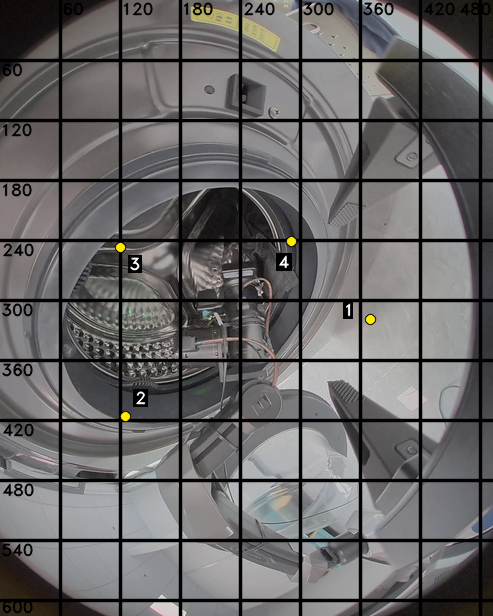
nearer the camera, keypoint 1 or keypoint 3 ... Keypoint 3
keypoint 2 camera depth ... 132 millimeters
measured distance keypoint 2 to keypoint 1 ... 614 millimeters
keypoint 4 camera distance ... 213 millimeters
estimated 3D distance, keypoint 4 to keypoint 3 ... 310 millimeters
